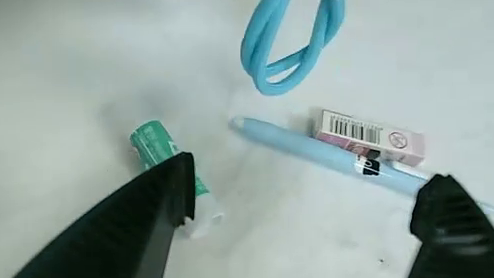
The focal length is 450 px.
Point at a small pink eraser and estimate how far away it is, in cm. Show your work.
Pixel: (364, 137)
Endpoints: (314, 125), (424, 152)
Size in the image = √((424 - 314)² + (152 - 125)²) = 113 px
True size ≈ 6.2 cm
Distance from the camera = focal length × true size / size in the image = 450 × 6.2 / 113 = 24.7 cm
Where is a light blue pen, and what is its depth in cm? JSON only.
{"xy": [268, 134], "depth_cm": 26.2}
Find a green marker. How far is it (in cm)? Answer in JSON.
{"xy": [150, 139], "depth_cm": 22.9}
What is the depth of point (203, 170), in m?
0.245
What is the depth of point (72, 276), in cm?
8.5
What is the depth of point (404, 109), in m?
0.289
